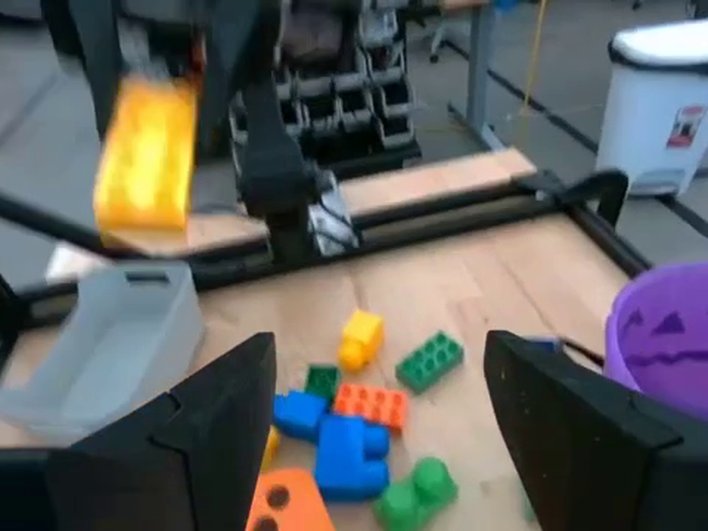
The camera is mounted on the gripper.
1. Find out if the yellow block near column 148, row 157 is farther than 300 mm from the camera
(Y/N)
N
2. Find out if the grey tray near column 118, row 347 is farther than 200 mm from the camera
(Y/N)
Y
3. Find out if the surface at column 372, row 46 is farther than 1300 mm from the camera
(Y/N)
Y
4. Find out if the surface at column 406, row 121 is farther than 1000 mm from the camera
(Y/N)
Y
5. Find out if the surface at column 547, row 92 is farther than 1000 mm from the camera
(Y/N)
Y
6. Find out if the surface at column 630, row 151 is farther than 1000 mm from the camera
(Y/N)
Y
